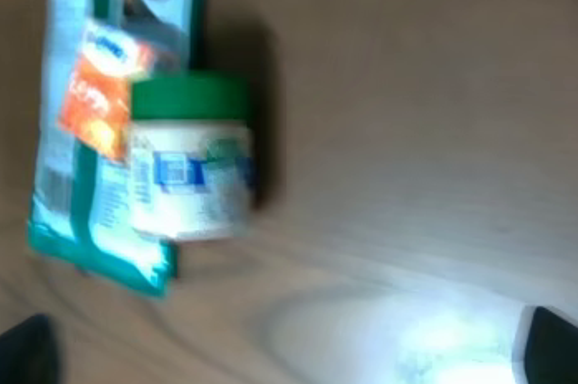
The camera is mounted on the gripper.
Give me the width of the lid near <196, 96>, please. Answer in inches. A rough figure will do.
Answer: About 1 inch.
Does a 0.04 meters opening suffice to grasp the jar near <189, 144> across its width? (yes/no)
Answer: No.
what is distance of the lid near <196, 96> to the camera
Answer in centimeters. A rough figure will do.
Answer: About 27 centimeters.
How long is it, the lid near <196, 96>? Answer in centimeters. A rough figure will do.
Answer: About 6 centimeters.
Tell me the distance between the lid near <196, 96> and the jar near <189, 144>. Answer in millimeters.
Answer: About 24 millimeters.
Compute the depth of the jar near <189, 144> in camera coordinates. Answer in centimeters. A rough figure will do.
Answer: About 26 centimeters.
